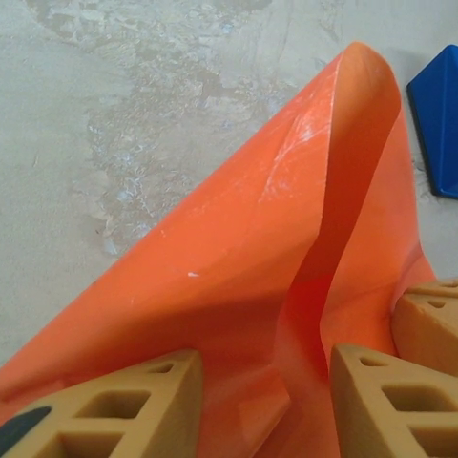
Question: How far do the fingertips need to slide left or right to match up with the thin bright orange paper sheet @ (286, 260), in mm? Roughly is fine.
Answer: right by 5

Question: How far vertically does the thin bright orange paper sheet sit from the gripper's forward line, in the gripper's own frame, in mm? Roughly is fine.
Answer: up by 31

